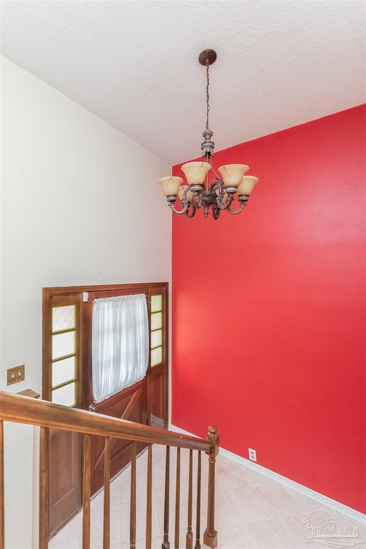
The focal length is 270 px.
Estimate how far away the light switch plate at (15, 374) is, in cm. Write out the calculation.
Edge pixels: (24, 365), (7, 386)
Physical span ≈ 18.9 cm
Apparent span = √((24 − 7)² + (386 − 365)²) = 27 px
Depth = focal length × physical span / apparent span = 270 × 18.9 / 27 = 189.0 cm
